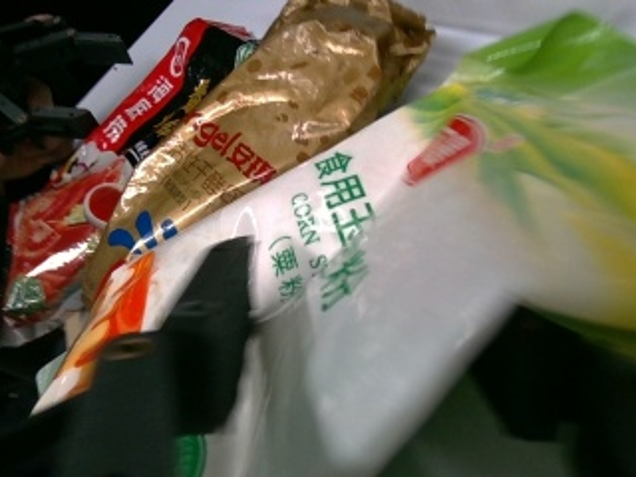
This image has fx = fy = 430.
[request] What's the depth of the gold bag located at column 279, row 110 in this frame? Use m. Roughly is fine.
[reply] 0.17 metres
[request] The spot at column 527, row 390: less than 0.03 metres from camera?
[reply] No
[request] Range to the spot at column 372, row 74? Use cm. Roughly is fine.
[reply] 16 centimetres
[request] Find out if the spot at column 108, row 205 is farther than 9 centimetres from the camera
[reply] Yes
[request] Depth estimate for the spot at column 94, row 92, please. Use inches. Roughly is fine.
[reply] 20 inches
